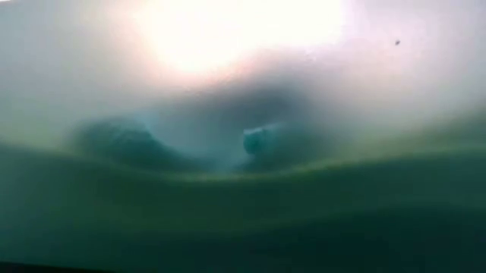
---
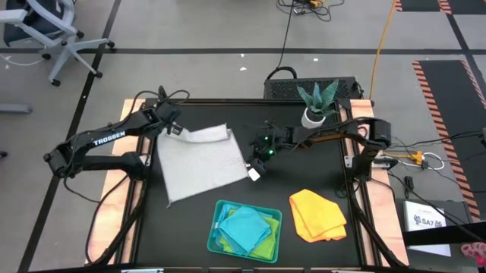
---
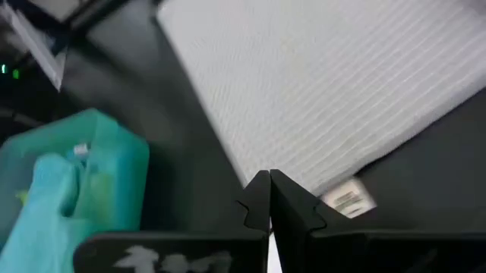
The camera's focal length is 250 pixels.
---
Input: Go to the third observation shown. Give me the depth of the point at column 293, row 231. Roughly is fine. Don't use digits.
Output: Seven centimetres.
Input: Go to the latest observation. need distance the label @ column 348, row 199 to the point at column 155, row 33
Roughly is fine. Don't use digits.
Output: Thirty-three centimetres.
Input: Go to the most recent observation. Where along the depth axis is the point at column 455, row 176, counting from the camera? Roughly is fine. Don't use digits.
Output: Fourteen centimetres.
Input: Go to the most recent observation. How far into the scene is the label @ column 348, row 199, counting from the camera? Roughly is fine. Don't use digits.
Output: Sixteen centimetres.
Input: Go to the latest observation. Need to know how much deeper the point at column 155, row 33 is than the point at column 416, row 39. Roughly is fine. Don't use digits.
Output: Eighteen centimetres.
